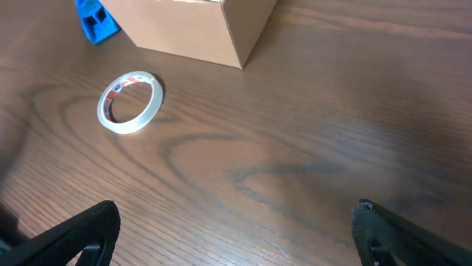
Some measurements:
The lateral correction needed for the box seen at (199, 29) is to the left.
The along-axis distance from the fingertips to the box seen at (199, 29) works out to 23.3 centimeters.
For the arm to point straight at the box seen at (199, 29), its up/down shift in the gripper's own frame is 6.4 centimeters up.
